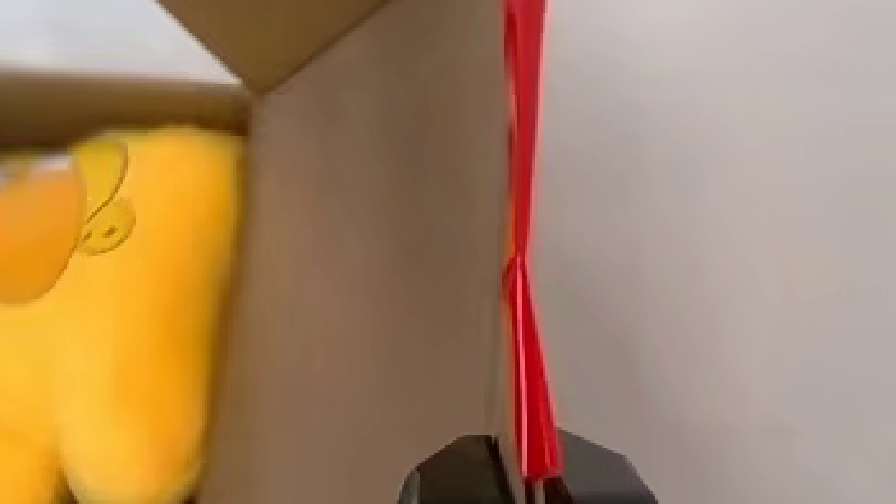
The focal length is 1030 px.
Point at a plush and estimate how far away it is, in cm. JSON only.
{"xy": [70, 272], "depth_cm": 20.9}
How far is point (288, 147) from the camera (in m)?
0.205
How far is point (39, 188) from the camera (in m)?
0.216
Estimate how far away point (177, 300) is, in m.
0.211
